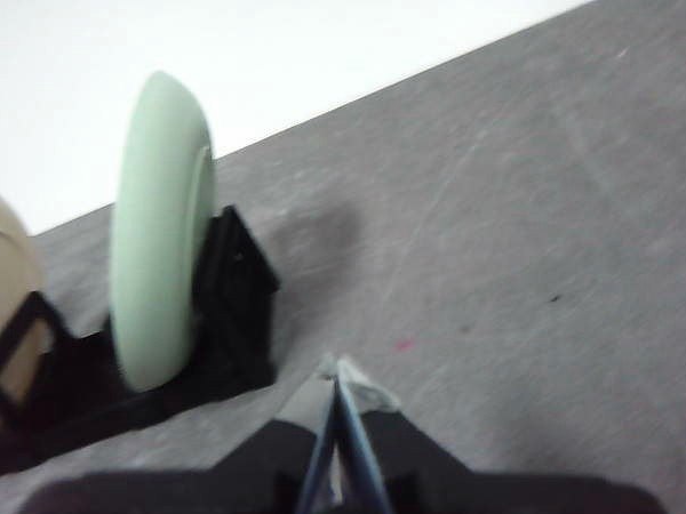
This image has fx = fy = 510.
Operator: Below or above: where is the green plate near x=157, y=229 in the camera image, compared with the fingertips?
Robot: The green plate near x=157, y=229 appears above the fingertips in the camera image.
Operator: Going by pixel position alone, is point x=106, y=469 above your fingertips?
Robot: No.
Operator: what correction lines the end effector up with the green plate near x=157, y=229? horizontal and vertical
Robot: 8.6 cm left and 0.3 cm up, roughly.
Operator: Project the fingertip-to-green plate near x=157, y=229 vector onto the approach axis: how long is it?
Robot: Approximately 12.3 cm.
